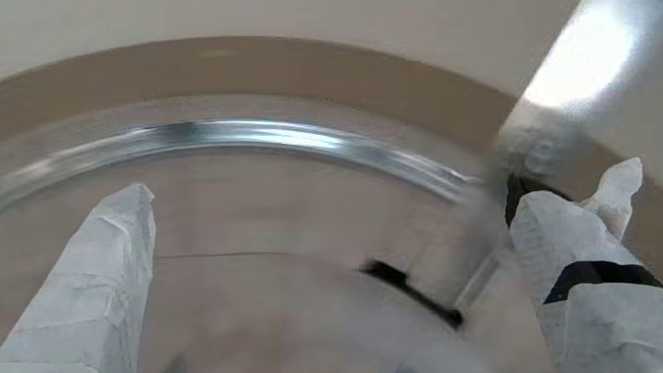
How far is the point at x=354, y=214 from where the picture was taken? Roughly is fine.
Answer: Maybe 191 mm.
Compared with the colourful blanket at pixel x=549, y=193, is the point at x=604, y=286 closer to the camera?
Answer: This photo doesn't show any colourful blanket.
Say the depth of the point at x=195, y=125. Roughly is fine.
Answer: It's about 196 mm away.
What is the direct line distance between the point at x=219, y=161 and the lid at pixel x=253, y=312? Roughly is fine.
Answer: I'd say 52 mm.
